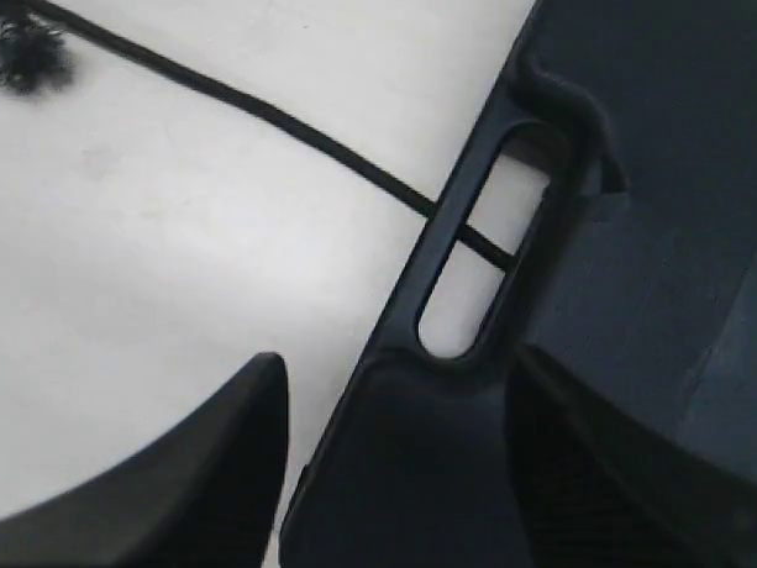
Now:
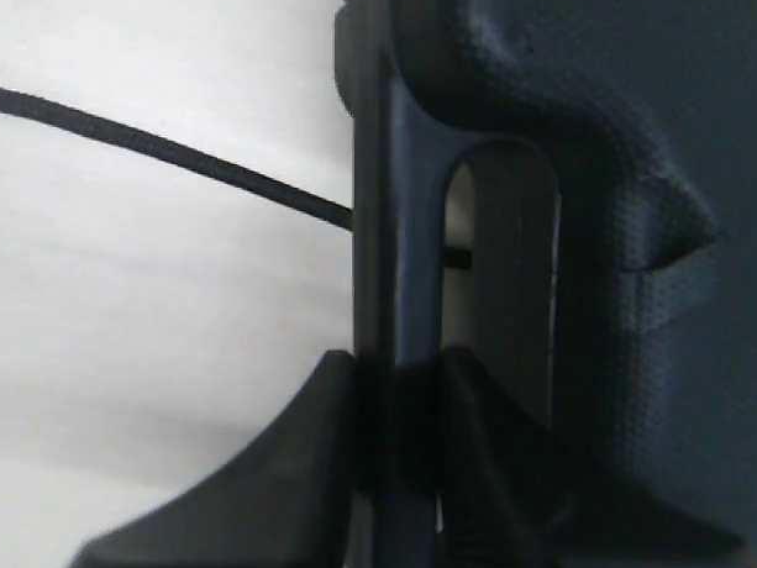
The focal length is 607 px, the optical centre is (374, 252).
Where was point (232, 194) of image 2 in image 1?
[354, 172]
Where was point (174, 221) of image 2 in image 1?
[309, 185]
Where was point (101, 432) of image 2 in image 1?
[226, 334]
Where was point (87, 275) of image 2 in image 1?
[240, 215]
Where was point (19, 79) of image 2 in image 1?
[224, 73]
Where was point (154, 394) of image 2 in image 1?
[270, 312]
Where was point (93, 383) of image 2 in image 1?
[227, 295]
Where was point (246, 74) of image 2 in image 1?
[379, 89]
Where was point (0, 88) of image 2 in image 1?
[211, 77]
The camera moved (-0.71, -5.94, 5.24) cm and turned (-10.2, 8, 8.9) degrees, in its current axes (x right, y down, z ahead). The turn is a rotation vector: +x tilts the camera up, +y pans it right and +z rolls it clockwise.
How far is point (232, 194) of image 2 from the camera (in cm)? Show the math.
In image 1: (354, 172)
Lens distortion: small
With the camera's turn undone = (354, 172) rotated by (10.2, -8, -8.9) degrees = (244, 67)
Disparity in y = 67 - 194 = -127 px
Pixels from centre = 67 - 252 = -185 px
Depth = (focal length * move down - pixels from centre * move ahead) / disparity = (607 * (-5.94) - (-185) * 5.24) / (-127) = (-3605.58 - (-969.4)) / (-127) = -2636.18 / (-127) = 20.8 cm
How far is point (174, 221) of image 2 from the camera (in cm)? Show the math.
In image 1: (309, 185)
Lens distortion: small
With the camera's turn undone = (309, 185) rotated by (10.2, -8, -8.9) degrees = (199, 88)
Disparity in y = 88 - 221 = -133 px
Pixels from centre = 88 - 252 = -164 px
Depth = (focal length * move down - pixels from centre * move ahead) / disparity = (607 * (-5.94) - (-164) * 5.24) / (-133) = (-3605.58 - (-859.36)) / (-133) = -2746.22 / (-133) = 20.6 cm
